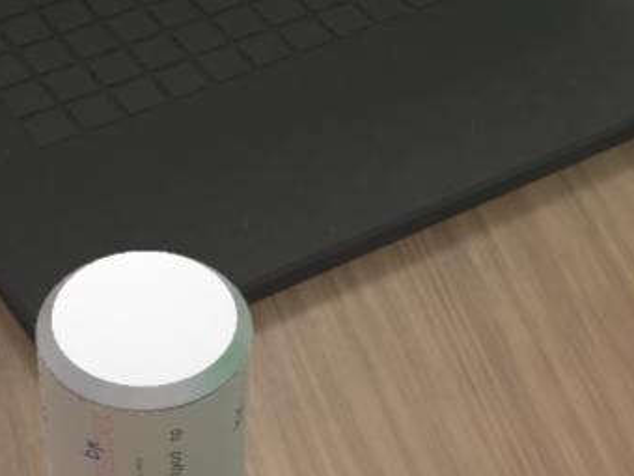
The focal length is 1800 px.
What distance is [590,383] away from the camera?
610 millimetres

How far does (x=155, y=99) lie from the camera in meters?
0.684

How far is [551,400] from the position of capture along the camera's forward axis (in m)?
0.604

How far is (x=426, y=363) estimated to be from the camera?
0.613m

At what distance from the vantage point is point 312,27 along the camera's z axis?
2.368 feet

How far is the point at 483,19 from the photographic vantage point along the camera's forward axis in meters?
0.733

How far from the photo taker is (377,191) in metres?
0.656
